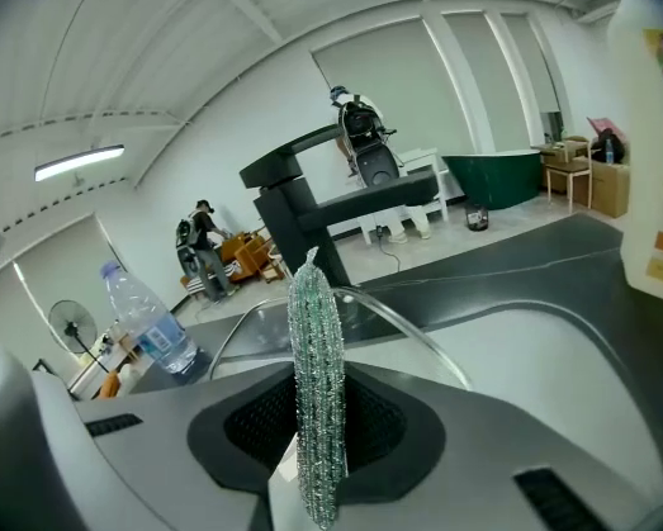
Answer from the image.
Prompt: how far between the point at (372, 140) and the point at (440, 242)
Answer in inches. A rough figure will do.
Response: Around 43 inches

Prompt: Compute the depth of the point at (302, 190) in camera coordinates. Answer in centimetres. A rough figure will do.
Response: Around 16 centimetres

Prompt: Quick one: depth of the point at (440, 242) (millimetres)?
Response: Around 1663 millimetres

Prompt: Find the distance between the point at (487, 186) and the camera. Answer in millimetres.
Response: Around 1606 millimetres

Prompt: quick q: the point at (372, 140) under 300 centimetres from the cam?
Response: Yes

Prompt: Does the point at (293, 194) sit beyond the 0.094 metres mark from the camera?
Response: Yes

